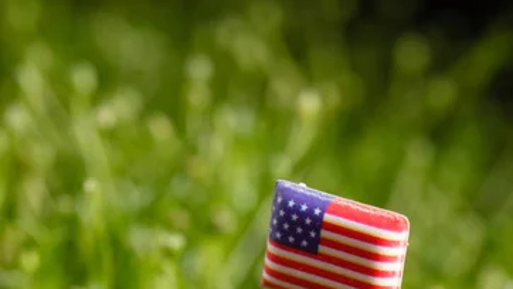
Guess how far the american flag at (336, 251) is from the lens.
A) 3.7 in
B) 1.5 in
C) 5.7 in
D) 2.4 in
C) 5.7 in
